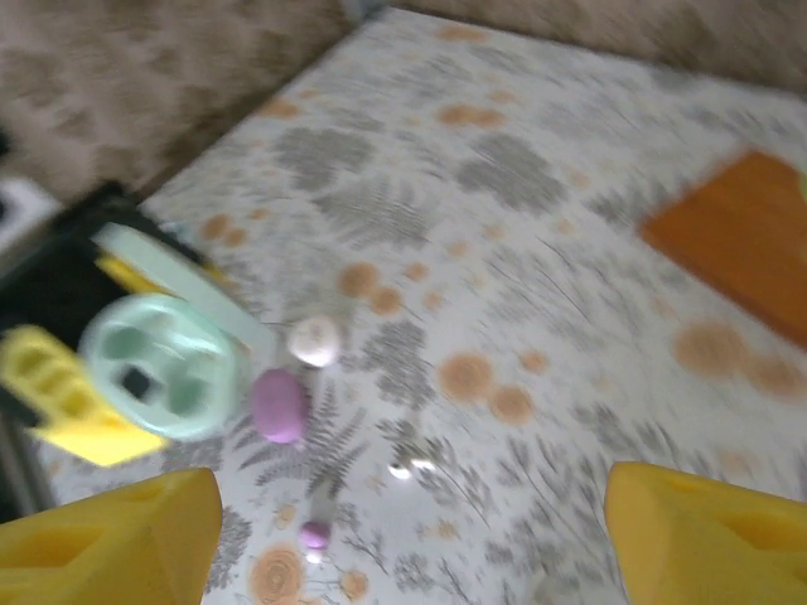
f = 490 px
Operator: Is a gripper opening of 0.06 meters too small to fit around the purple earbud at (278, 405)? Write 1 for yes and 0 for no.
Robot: 0
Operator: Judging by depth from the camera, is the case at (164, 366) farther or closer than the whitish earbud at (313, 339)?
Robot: closer
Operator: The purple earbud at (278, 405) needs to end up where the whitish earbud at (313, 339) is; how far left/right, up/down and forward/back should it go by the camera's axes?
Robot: right by 0.022 meters / up by 0.049 meters / forward by 0.031 meters
